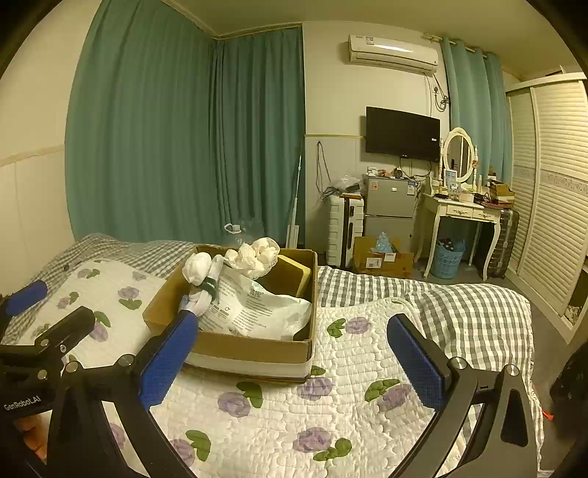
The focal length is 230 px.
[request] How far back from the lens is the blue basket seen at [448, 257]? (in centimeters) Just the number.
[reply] 156.9
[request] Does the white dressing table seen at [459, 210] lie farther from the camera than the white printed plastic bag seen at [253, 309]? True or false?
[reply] True
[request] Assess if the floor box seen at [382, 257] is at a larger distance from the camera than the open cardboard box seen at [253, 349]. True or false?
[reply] True
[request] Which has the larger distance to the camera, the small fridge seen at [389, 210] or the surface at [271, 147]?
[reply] surface at [271, 147]
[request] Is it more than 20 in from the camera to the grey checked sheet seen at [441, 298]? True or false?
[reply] False
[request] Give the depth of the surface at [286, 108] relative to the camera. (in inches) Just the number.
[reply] 71.0
